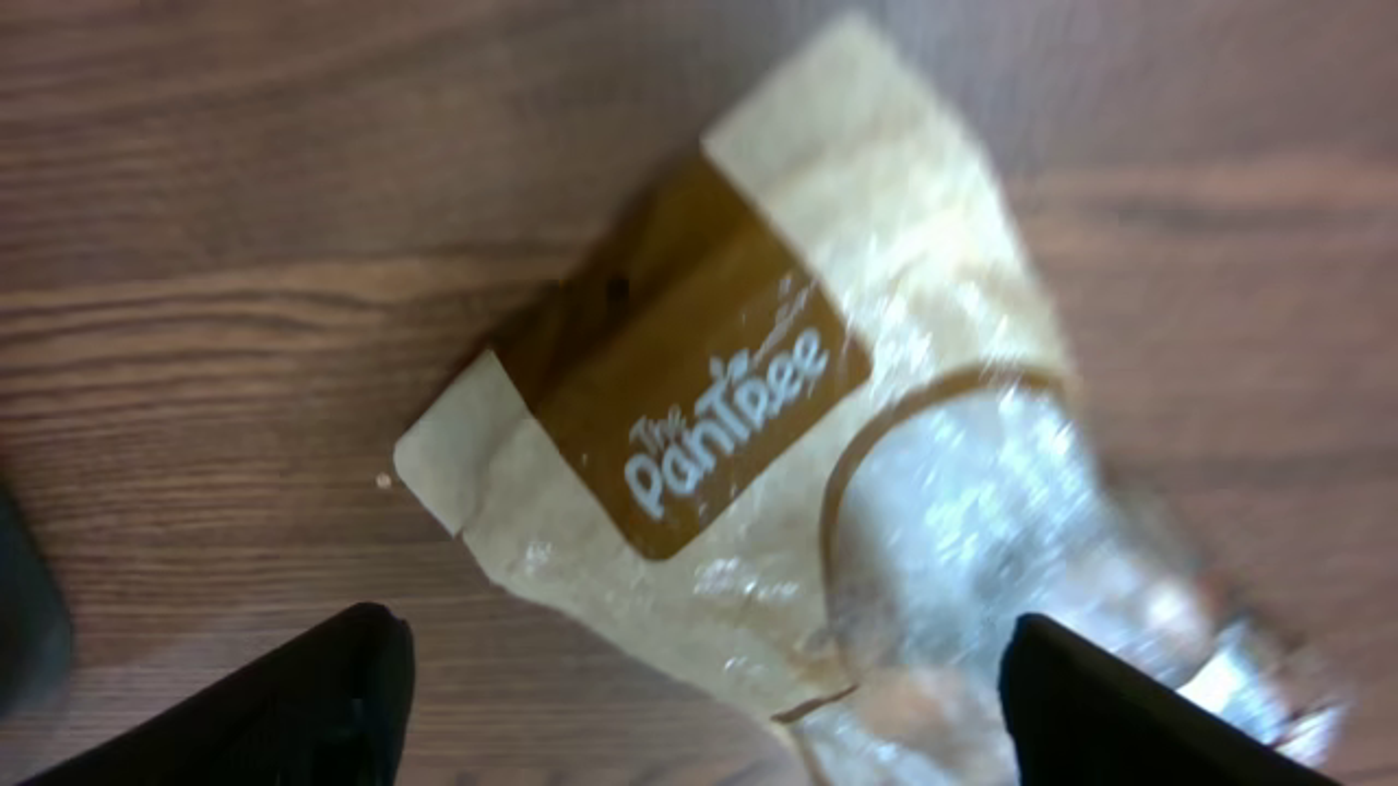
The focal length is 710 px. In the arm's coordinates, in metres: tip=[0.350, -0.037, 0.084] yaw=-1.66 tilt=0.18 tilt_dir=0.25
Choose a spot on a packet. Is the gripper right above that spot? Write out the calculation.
Packet: at (750, 457)
Spot straight below the gripper: (716, 455)
Offset right in the picture ~ 0.007 m
Offset up in the picture ~ -0.001 m
Picture right, in the arm's axes = (cos(yaw), sin(yaw)) = (cos(-1.66), sin(-1.66)) = (-0.089, -0.996)
Picture up, in the arm's axes = (-sin(yaw), cos(yaw)) = (0.996, -0.089)
Move = offset right * picture right + offset up * picture up = 0.007 * (-0.089, -0.996) + (-0.001) * (0.996, -0.089) = (-0.002, -0.007) m
New position = tip + move = (0.350, -0.037) + (-0.002, -0.007) = (0.348, -0.044) m
Length of the move = sqrt((-0.002)**2 + (-0.007)**2) = 0.007 m
Lined up (within 0.02 m)? 0.007 < 0.02, so yes
